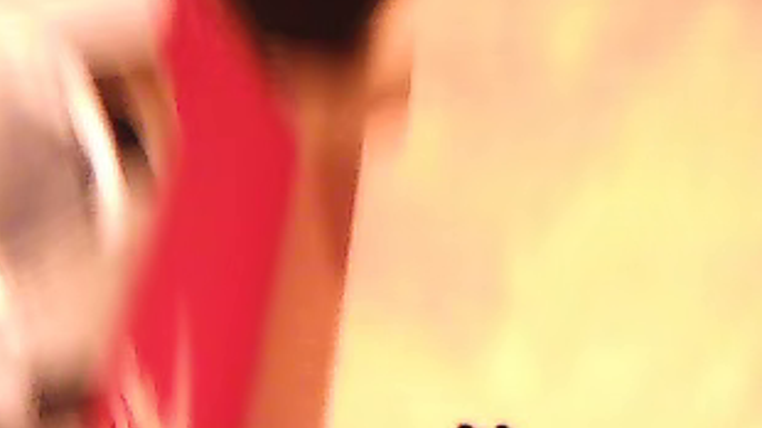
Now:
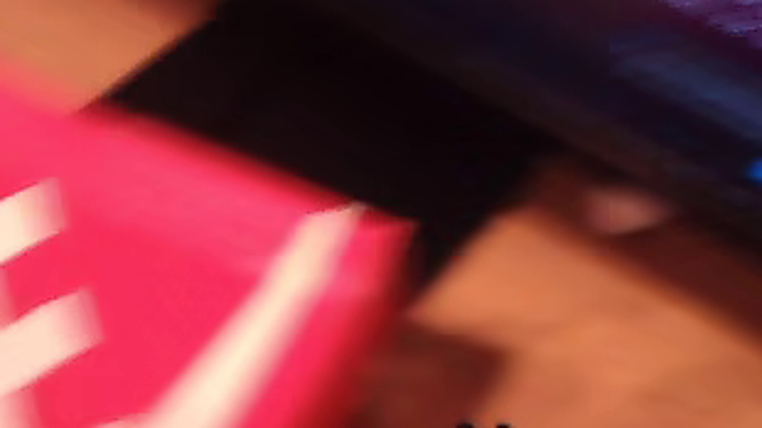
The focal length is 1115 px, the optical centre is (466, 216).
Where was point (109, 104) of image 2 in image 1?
out of view
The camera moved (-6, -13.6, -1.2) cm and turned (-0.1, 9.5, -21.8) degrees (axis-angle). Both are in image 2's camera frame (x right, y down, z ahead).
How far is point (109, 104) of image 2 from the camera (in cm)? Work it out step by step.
Match in image 1: out of view, so can't triangulate
Depth by eye: about 52.2 cm
